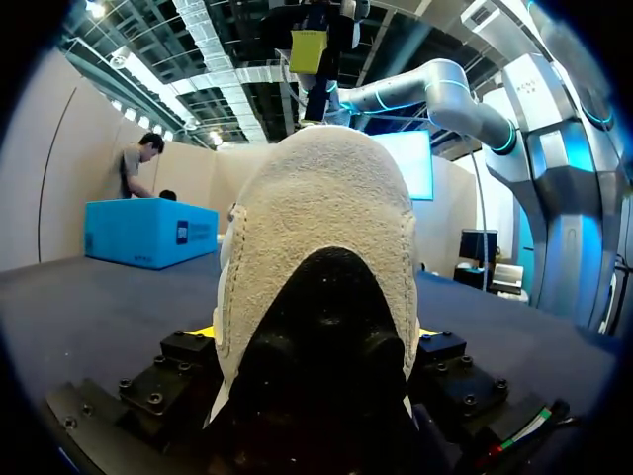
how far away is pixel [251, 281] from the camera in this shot Pixel [251, 281] sits about 0.062 m away.
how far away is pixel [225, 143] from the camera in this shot Pixel [225, 143] sits about 5.501 m away.
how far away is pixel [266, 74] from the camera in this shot Pixel [266, 74] sits about 3.239 m away.
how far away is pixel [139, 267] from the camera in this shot Pixel [139, 267] sits about 0.314 m away.
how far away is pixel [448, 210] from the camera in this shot Pixel [448, 210] sits about 2.140 m away.
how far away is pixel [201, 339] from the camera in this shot Pixel [201, 339] sits about 0.073 m away.
